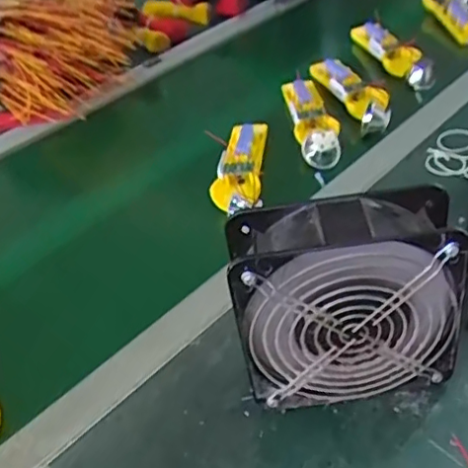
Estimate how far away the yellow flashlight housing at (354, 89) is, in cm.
81.5
